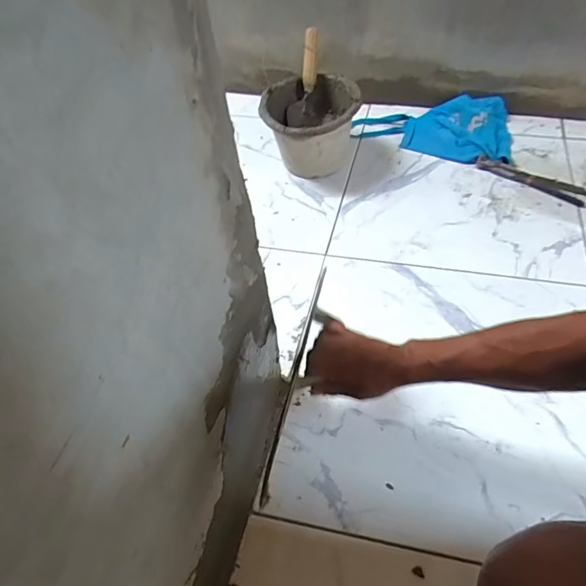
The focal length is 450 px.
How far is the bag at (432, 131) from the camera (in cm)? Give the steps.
Opposite edges: (352, 135), (510, 135)
Physical span ≈ 40.0 cm
Apparent span = 510 − 352 = 158 px
Depth = focal length × physical span ÷ apparent span = 450 × 40.0 ÷ 158 = 113.9 cm
